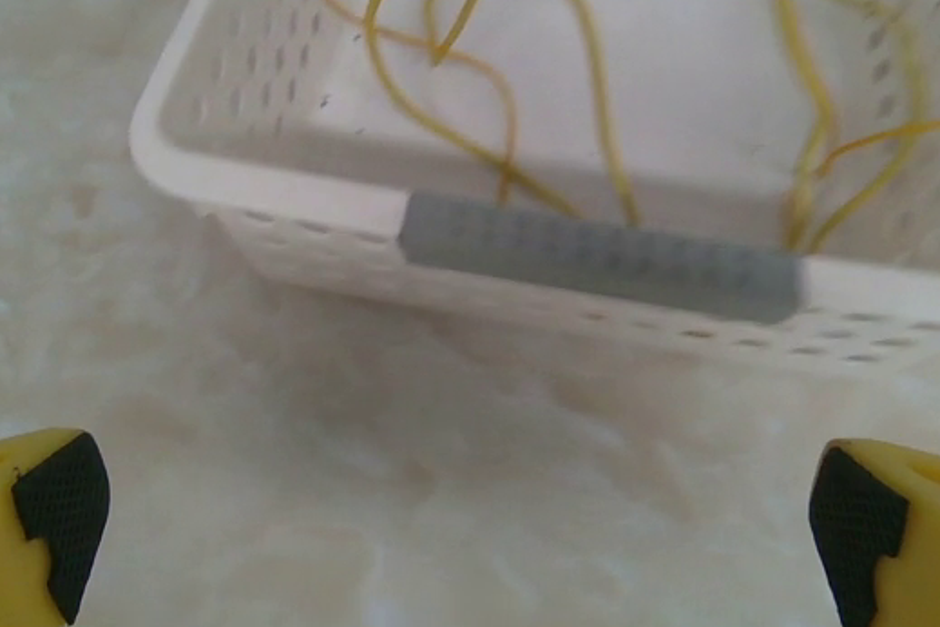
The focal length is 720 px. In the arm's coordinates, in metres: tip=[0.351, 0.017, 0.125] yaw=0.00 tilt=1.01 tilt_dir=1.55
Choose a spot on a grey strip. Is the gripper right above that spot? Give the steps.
Grey strip: pixel (714, 278)
Spot straight below the gripper: (439, 558)
Error right in the picture ≈ 0.052 m
Error up in the picture ≈ 0.043 m
Picture right, in the arm's axes = (cos(yaw), sin(yaw)) = (cos(0.00), sin(0.00)) = (1.000, 0.000)
Picture up, in the arm's axes = (-sin(yaw), cos(yaw)) = (0.000, 1.000)
Move = error right × picture right + error up × picture up = 0.052 × (1.000, 0.000) + 0.043 × (0.000, 1.000) = (0.052, 0.043) m
Target = tip + move = (0.351, 0.017) + (0.052, 0.043) = (0.403, 0.060) m
Length of the move = √(0.052² + 0.043²) = 0.067 m
Lined up (within 0.02 m)? 0.067 ≥ 0.02, so no
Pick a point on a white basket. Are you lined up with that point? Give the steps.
White basket: pixel (265, 122)
Spot straight below the gripper: (439, 558)
Error right in the picture ≈ -0.055 m
Error up in the picture ≈ 0.116 m
Picture right, in the arm's axes = (cos(yaw), sin(yaw)) = (cos(0.00), sin(0.00)) = (1.000, 0.000)
Picture up, in the arm's axes = (-sin(yaw), cos(yaw)) = (0.000, 1.000)
Move = error right × picture right + error up × picture up = -0.055 × (1.000, 0.000) + 0.116 × (0.000, 1.000) = (-0.055, 0.116) m
Target = tip + move = (0.351, 0.017) + (-0.055, 0.116) = (0.296, 0.133) m
Length of the move = √((-0.055)² + 0.116²) = 0.128 m
Lined up (within 0.02 m)? 0.128 ≥ 0.02, so no
